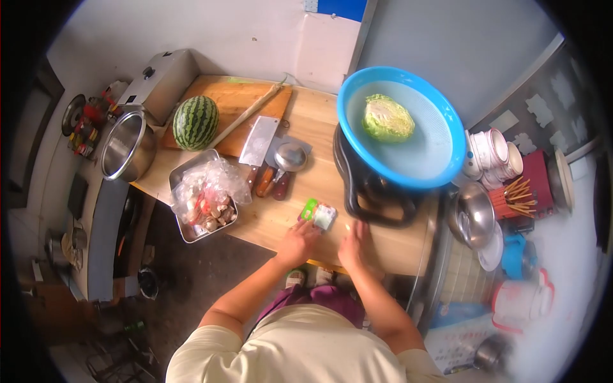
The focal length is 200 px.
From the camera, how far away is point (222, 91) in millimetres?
626

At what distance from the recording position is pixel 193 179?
483 millimetres

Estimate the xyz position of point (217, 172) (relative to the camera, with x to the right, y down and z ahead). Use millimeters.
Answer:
(-225, -73, 441)

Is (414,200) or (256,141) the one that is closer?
(414,200)

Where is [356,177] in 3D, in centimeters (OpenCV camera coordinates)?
(12.4, -6.4, 50.5)

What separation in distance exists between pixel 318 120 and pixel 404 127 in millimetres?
315

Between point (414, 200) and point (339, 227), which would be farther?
point (339, 227)

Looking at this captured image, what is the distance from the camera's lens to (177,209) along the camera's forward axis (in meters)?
0.47

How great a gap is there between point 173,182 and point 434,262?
0.91 meters

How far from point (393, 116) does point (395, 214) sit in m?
0.26

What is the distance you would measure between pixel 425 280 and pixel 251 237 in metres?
0.60

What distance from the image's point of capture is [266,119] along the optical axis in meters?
0.59

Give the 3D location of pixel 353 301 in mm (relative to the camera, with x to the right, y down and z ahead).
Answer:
(146, 326, 577)

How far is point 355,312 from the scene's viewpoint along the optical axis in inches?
19.97

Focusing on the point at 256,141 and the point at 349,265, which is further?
the point at 256,141

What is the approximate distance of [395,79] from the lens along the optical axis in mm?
438

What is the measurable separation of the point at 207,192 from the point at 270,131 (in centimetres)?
27.5

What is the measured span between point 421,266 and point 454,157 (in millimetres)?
340

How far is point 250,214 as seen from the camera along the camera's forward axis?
55.7 centimetres

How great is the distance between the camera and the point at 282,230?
54.7cm

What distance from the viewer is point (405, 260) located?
0.51 meters
